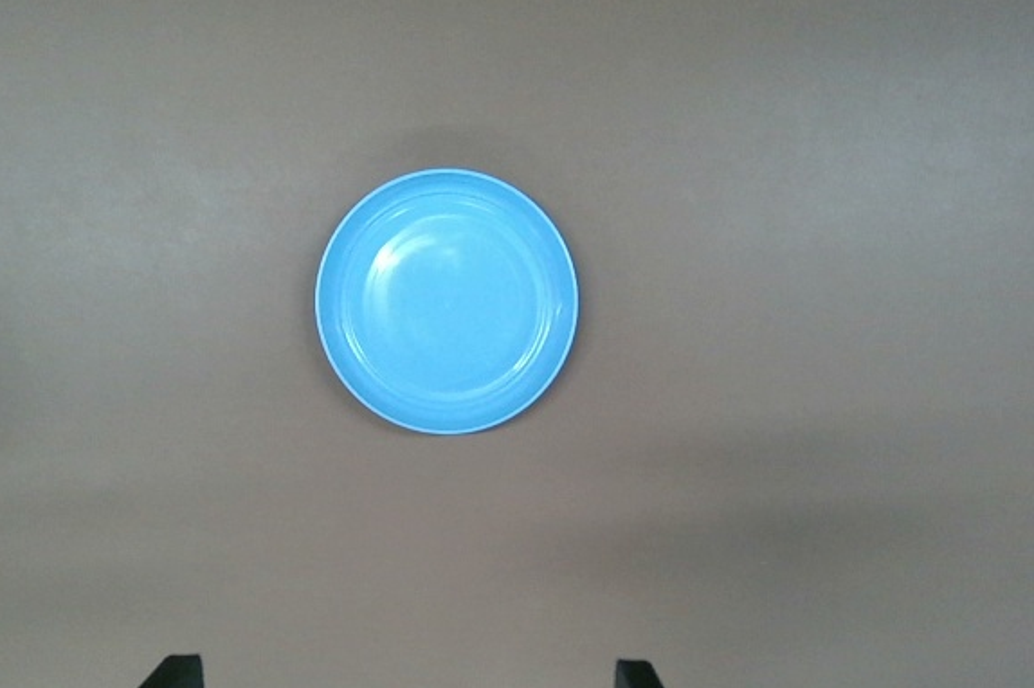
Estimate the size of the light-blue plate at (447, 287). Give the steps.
Actual size ≈ 19.7 cm
Edges: (446, 170), (446, 433)
Apparent size = 433 − 170 = 263 px
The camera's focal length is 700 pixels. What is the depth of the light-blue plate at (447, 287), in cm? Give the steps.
Depth = focal length × actual size / apparent size = 700 × 19.7 / 263 = 52.4 cm
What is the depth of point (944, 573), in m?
0.578
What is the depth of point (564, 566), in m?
0.579
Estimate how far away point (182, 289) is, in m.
0.543
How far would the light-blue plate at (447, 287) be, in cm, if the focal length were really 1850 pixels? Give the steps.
Depth = focal length × actual size / apparent size = 1850 × 19.7 / 263 = 138.6 cm
